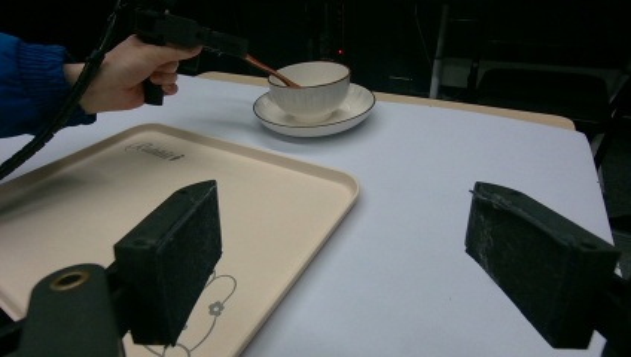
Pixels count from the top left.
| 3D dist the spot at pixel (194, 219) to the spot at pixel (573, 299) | 8.5 centimetres. |
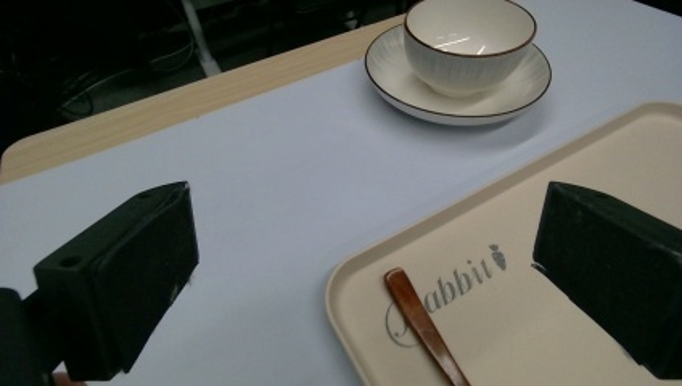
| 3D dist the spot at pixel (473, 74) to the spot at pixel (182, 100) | 33.0 centimetres. |
